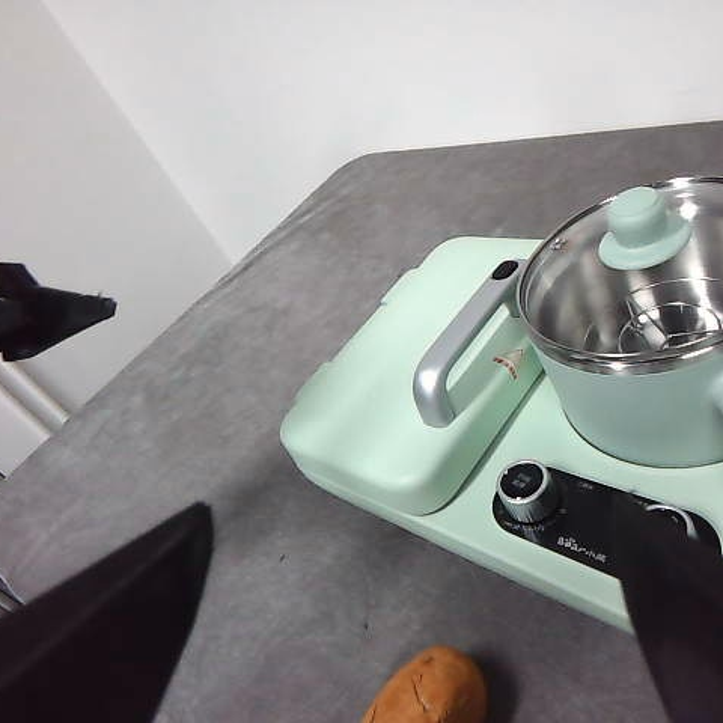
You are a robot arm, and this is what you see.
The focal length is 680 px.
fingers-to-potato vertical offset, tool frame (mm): 228 down
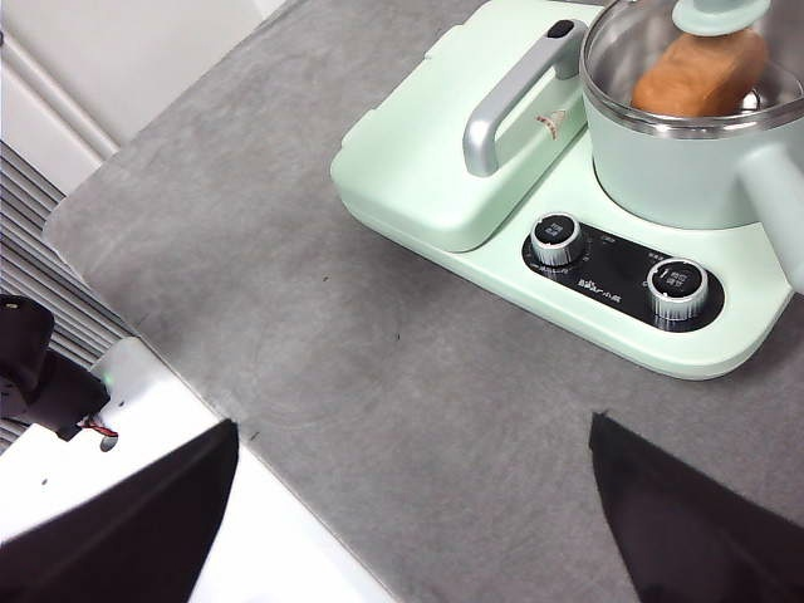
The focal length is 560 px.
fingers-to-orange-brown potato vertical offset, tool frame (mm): 72 up
